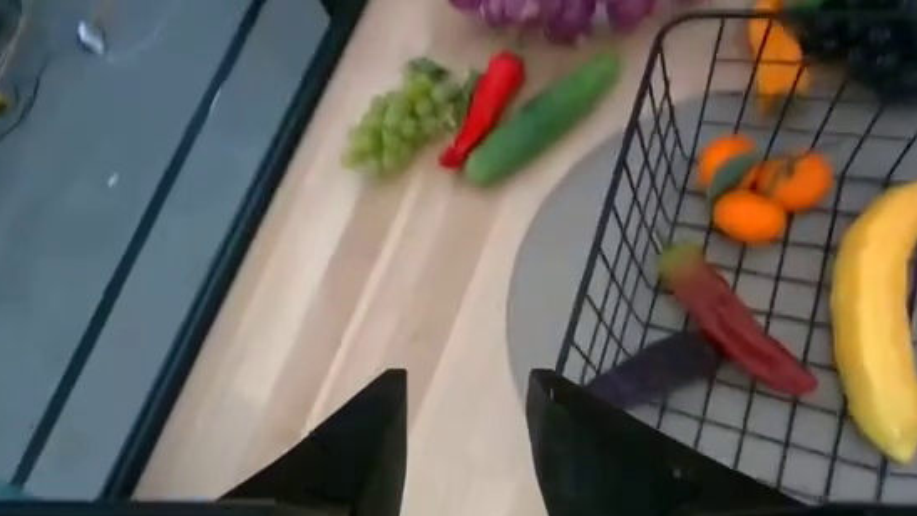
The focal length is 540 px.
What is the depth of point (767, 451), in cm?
36.5
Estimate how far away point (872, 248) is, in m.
0.346
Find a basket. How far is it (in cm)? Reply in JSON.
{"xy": [785, 438], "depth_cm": 36.4}
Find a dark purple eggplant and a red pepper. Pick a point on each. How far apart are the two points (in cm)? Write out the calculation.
Dark purple eggplant: at (678, 361), depth ≈ 35.8 cm
Red pepper: at (499, 84), depth ≈ 49.9 cm
Offset across the image ≈ 25.9 cm
Depth offset = 49.9 - 35.8 = 14.1 cm
Straight-line distance = sqrt(offset across the image^2 + depth offset^2) = sqrt(25.9^2 + 14.1^2) = 29.5 cm
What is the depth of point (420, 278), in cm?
49.6
